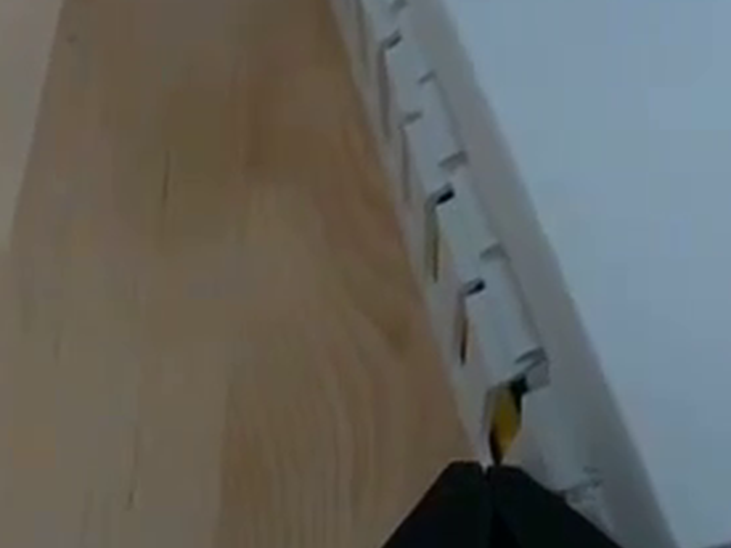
**Question:** which of pixel (184, 72) and pixel (303, 483) does the camera see from farther away
(A) pixel (184, 72) (B) pixel (303, 483)
**Answer:** (A) pixel (184, 72)

**Question:** What's the camera depth reading for pixel (290, 117)?
(A) 16.8 centimetres (B) 49.4 centimetres (C) 28.8 centimetres
**Answer:** (A) 16.8 centimetres

**Question:** Let me know the depth of pixel (427, 319).
(A) 28.4 centimetres (B) 56.4 centimetres (C) 14.3 centimetres
**Answer:** (C) 14.3 centimetres

**Question:** Need to know if pixel (239, 146) is further from the camera than pixel (303, 440).
(A) No (B) Yes
**Answer:** (B) Yes

**Question:** Estimate the camera's range to pixel (446, 546).
(A) 7.8 centimetres (B) 24.1 centimetres (C) 4.5 centimetres (D) 13.8 centimetres
**Answer:** (A) 7.8 centimetres

**Question:** What is the Euclidean distance between pixel (184, 72) and pixel (427, 319)?
(A) 7.3 centimetres (B) 11.6 centimetres
**Answer:** (A) 7.3 centimetres

